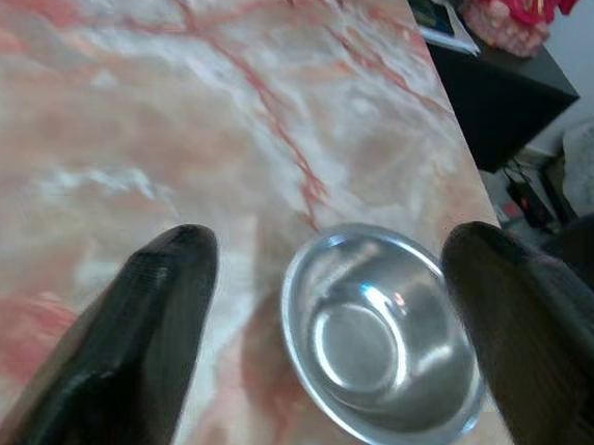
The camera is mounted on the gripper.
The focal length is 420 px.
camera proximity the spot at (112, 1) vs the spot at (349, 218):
The spot at (349, 218)
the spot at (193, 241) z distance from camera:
0.090 m
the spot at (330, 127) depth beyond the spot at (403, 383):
0.130 m
